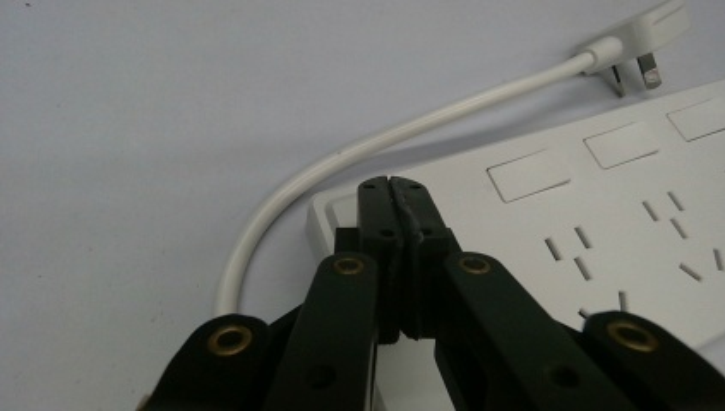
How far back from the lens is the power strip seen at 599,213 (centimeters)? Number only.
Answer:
13.0
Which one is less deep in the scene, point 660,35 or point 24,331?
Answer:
point 24,331
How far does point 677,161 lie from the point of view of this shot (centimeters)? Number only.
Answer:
14.4
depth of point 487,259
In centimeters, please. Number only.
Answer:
7.5
